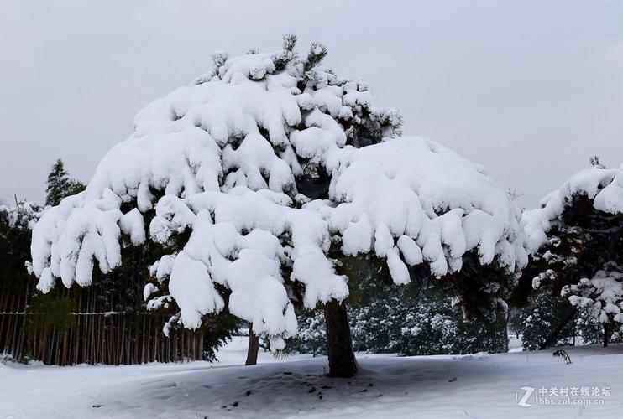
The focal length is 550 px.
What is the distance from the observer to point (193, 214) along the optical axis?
5297 millimetres

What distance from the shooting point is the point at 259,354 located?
24.4 m

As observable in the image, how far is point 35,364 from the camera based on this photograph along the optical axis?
1140 centimetres

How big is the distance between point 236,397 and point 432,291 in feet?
10.3

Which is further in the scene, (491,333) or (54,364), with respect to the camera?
(491,333)

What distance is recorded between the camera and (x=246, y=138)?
635 cm

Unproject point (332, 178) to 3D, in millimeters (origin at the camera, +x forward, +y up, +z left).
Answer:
(6395, 366, -239)

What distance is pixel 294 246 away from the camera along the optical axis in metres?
5.32

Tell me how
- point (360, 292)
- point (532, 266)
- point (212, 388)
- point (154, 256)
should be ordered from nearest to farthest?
point (360, 292) → point (212, 388) → point (154, 256) → point (532, 266)

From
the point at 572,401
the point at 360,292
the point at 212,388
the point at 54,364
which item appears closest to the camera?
the point at 572,401

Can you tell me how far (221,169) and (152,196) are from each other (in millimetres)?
802

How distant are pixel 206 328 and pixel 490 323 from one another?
413cm

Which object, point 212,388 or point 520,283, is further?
point 520,283

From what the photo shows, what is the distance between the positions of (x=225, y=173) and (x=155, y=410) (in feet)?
8.78

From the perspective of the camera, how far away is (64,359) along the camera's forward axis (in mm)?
11680

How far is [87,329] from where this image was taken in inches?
475

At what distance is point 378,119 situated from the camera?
7.29 m

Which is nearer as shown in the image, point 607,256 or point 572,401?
point 572,401

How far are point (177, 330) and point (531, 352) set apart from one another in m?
6.86

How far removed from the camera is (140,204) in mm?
5852

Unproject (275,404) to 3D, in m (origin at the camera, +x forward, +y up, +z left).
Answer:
(5.92, -2.10, 0.38)

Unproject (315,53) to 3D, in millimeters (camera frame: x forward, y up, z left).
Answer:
(7414, 2111, -51)

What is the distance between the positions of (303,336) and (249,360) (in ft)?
37.3
